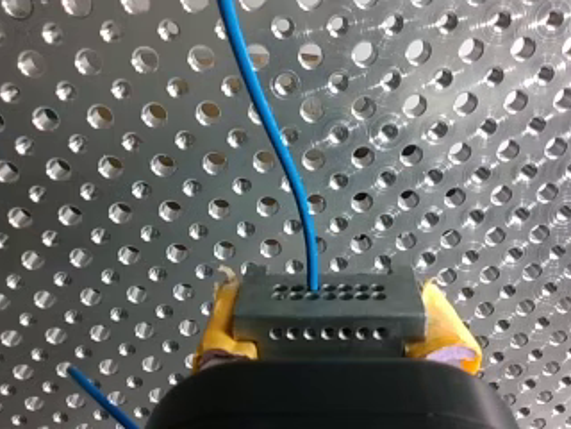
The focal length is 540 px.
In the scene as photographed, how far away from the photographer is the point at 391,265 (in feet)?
0.80

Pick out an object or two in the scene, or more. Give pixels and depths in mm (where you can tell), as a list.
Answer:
- dark grey connector (329, 304): 117 mm
- blue cable (284, 151)

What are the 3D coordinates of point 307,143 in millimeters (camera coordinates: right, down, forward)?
(9, -28, 216)

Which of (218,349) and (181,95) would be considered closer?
(218,349)

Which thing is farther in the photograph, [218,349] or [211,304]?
[211,304]

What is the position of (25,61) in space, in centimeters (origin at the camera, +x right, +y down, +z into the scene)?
(-9.3, -5.4, 20.1)

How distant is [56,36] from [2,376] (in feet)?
0.54

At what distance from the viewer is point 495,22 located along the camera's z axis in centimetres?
19.7

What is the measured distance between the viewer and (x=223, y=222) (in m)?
0.23

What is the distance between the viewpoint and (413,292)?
0.392 ft

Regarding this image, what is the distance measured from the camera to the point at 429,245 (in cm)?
23.7

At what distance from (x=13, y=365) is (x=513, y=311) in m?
0.24

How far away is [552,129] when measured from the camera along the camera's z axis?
215 mm

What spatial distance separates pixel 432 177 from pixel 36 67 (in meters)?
0.16

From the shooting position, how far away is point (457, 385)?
79mm

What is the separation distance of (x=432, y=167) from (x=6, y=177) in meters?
0.17

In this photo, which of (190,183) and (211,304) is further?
(211,304)

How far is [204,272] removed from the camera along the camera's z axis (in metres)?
0.24
